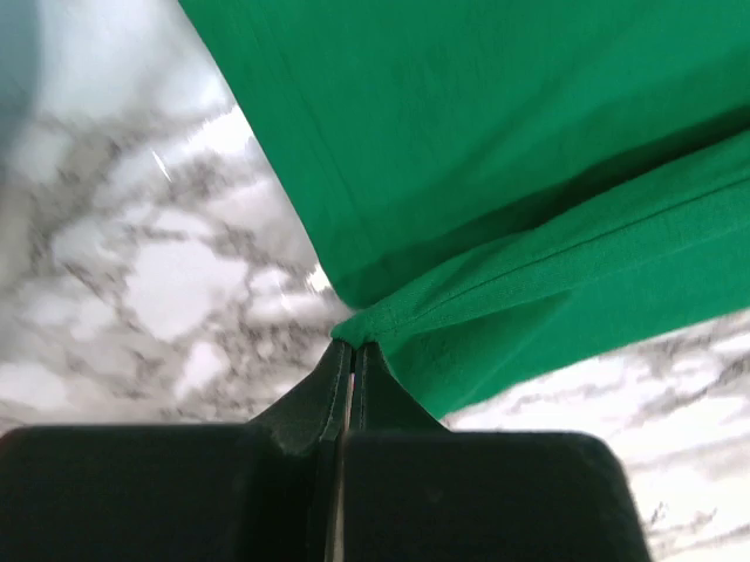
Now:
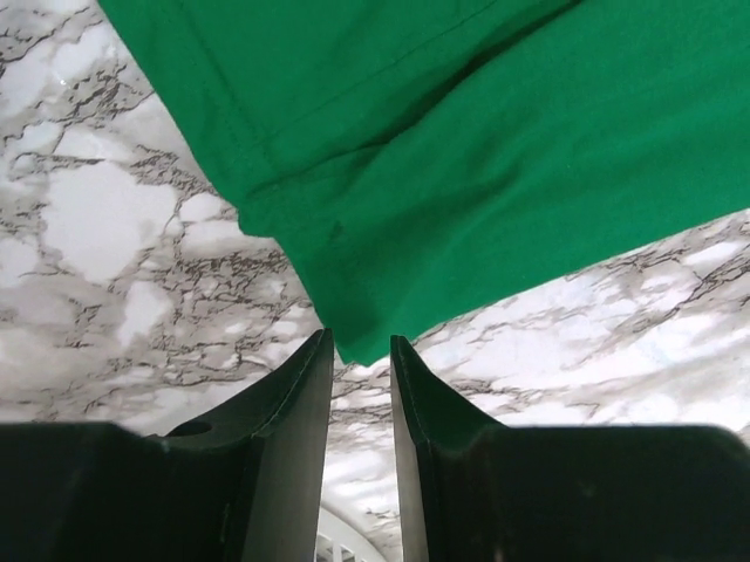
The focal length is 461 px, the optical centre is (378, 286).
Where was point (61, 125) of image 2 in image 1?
[157, 205]
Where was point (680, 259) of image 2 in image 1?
[708, 347]
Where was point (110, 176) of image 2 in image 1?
[192, 249]
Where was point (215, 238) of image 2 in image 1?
[277, 306]
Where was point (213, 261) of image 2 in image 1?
[273, 327]
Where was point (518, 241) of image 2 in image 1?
[558, 326]
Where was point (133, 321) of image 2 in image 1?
[190, 376]
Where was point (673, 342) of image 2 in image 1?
[699, 422]
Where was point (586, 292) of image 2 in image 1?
[617, 372]
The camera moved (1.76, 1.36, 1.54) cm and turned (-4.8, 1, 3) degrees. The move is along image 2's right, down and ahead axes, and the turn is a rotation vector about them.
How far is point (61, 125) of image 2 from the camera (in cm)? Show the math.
Match in image 1: (157, 205)
Lens distortion: small
Without the rotation = (157, 205) rotated by (4.8, -1, -3) degrees = (138, 176)
Parallax in x = 138 - 61 = 77 px
Pixels from centre = 138 - 378 = -240 px
Depth = (focal length * move right - pixels from centre * move ahead) / parallax = (461 * 1.76 - (-240) * 1.54) / 77 = (811.36 - (-369.6)) / 77 = 1180.96 / 77 = 15.3 cm
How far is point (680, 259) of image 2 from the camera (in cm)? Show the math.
Match in image 1: (708, 347)
Lens distortion: small
Without the rotation = (708, 347) rotated by (4.8, -1, -3) degrees = (696, 291)
Parallax in y = 291 - 259 = 32 px
Pixels from centre = 291 - 286 = 5 px
Depth = (focal length * move down - pixels from centre * move ahead) / parallax = (461 * 1.36 - 5 * 1.54) / 32 = (626.96 - 7.7) / 32 = 619.26 / 32 = 19.4 cm
